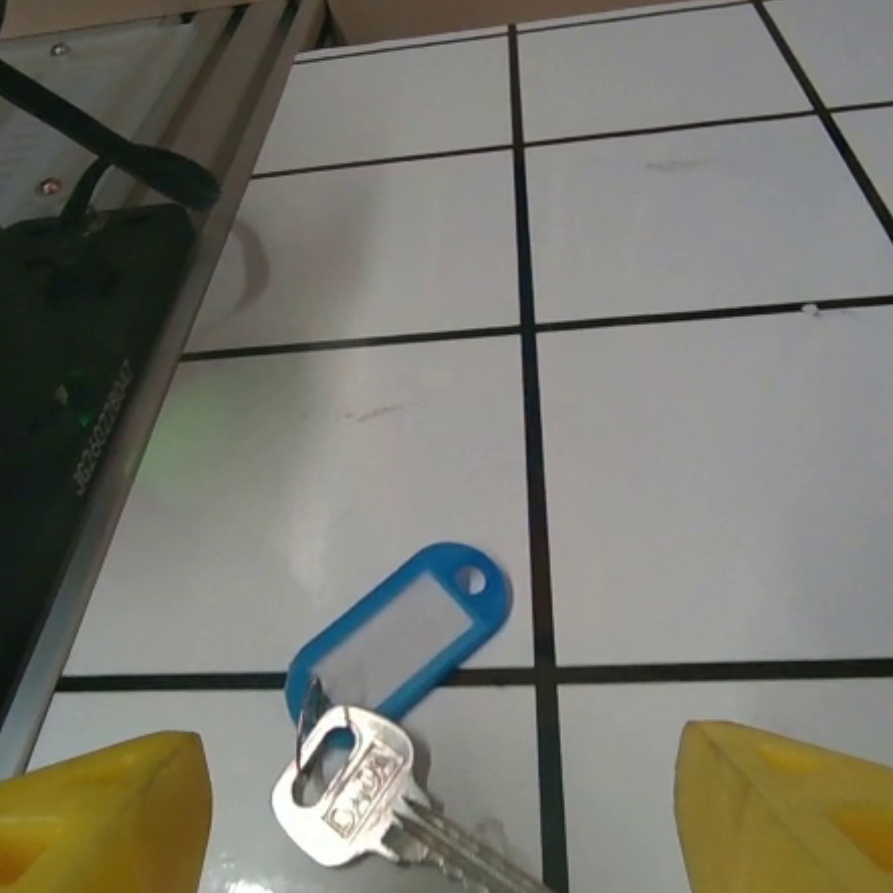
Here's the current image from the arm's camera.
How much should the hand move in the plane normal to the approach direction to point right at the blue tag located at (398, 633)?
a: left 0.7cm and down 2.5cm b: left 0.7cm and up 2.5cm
a
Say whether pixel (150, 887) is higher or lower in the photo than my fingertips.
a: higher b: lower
b
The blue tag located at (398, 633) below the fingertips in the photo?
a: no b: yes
a
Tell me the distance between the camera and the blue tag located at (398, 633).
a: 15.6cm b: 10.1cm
a
